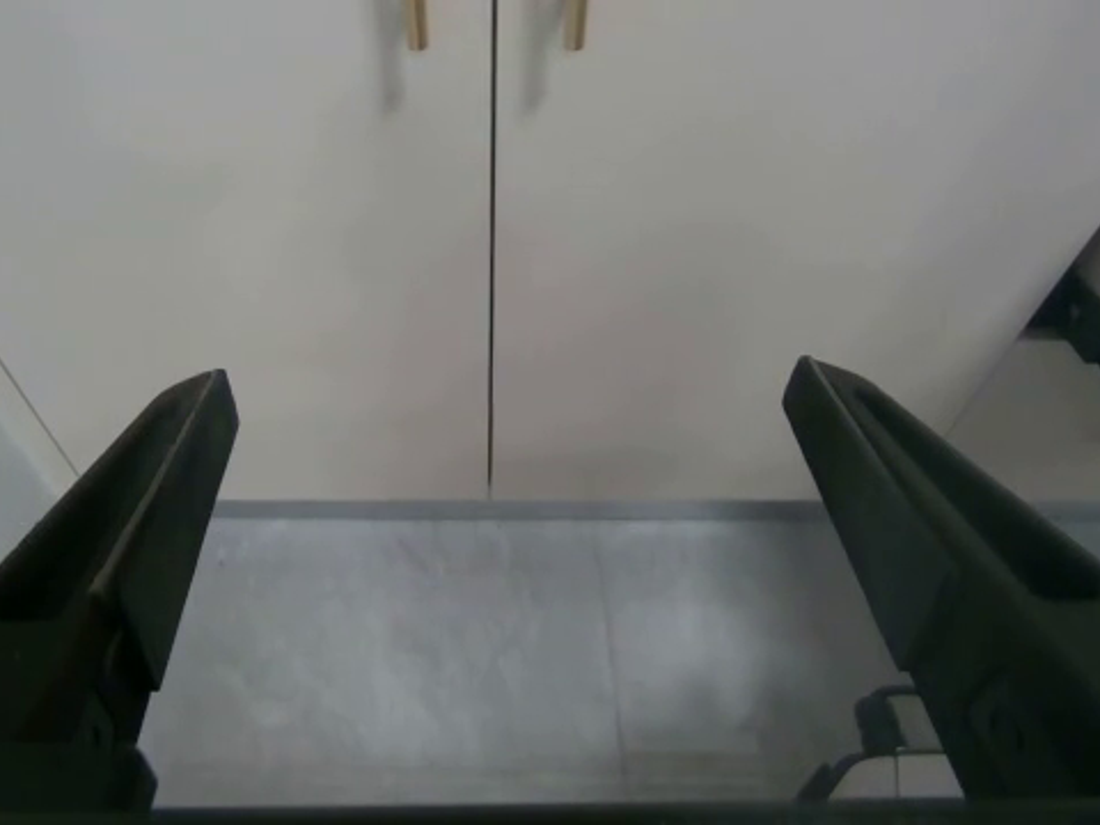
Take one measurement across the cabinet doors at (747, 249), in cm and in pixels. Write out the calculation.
True size: about 41.8 cm
Edge pixels: (498, 249), (1080, 249)
Size in the image = 1080 - 498 = 582 px
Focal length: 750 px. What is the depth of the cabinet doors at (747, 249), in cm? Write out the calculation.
Distance from the camera = focal length * true size / size in the image = 750 * 41.8 / 582 = 53.9 cm
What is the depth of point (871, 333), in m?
0.599
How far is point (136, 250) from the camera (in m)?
0.531
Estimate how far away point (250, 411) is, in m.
0.672
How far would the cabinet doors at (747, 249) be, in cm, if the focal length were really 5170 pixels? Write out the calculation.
Distance from the camera = focal length * true size / size in the image = 5170 * 41.8 / 582 = 371.3 cm
